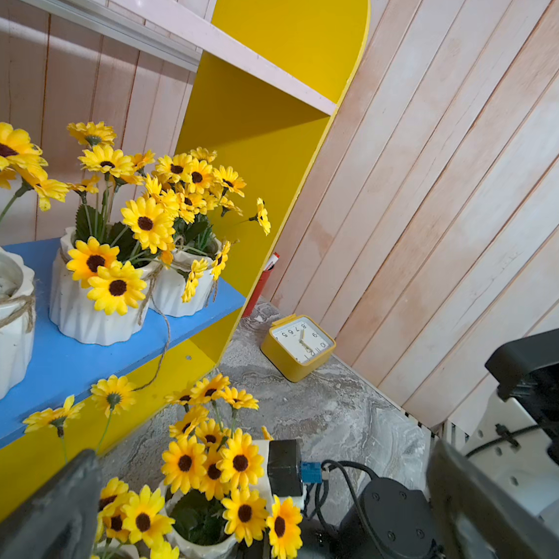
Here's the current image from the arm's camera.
### The yellow clock seen at (296, 346): how wide in inches? Say it as you would aloud.
Four inches

### How far is the yellow clock seen at (296, 346) located from the twine seen at (27, 301) in inches? Say it as you would aloud.
Nineteen inches

### Range to the twine seen at (27, 301) in inches? Say it as you would aloud.
Nine inches

### Give me the depth of the yellow clock seen at (296, 346). I need it in inches. Say it as you would aloud.
Twenty-five inches

